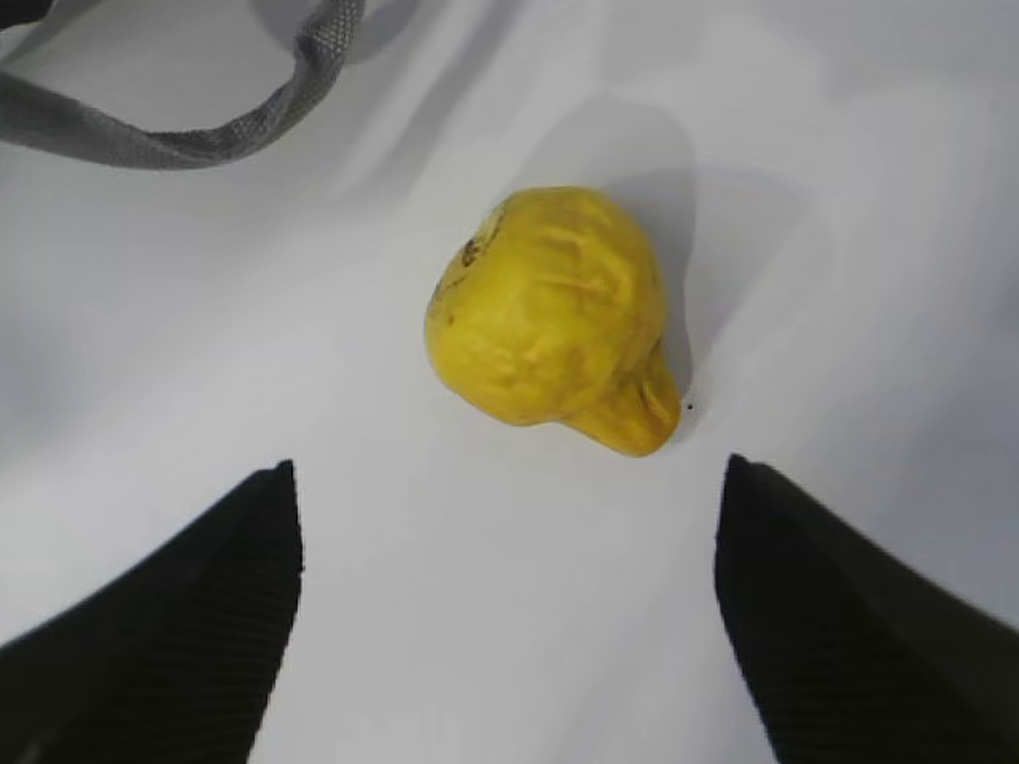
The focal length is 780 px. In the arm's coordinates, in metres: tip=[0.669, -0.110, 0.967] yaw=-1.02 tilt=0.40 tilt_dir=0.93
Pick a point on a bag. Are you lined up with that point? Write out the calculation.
Bag: at (43, 120)
Where the gripper would land: (555, 422)
Gap right in the picture ~ -0.126 m
Gap up in the picture ~ 0.080 m
Picture right, in the arm's axes = (cos(yaw), sin(yaw)) = (cos(-1.02), sin(-1.02)) = (0.523, -0.852)
Picture up, in the arm's axes = (-sin(yaw), cos(yaw)) = (0.852, 0.523)
Move = gap right * picture right + gap up * picture up = -0.126 * (0.523, -0.852) + 0.080 * (0.852, 0.523) = (0.002, 0.149) m
Goal = tip + move = (0.669, -0.110) + (0.002, 0.149) = (0.671, 0.039) m
Length of the move = sqrt(0.002**2 + 0.149**2) = 0.149 m
Lined up (within 0.02 m)? 0.149 >= 0.02, so no
